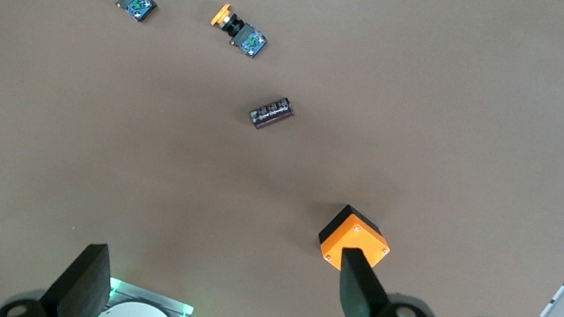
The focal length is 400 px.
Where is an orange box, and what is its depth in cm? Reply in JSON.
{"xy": [350, 229], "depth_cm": 59.4}
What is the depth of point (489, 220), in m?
0.652
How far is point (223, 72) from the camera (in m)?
0.601
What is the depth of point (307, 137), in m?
0.623
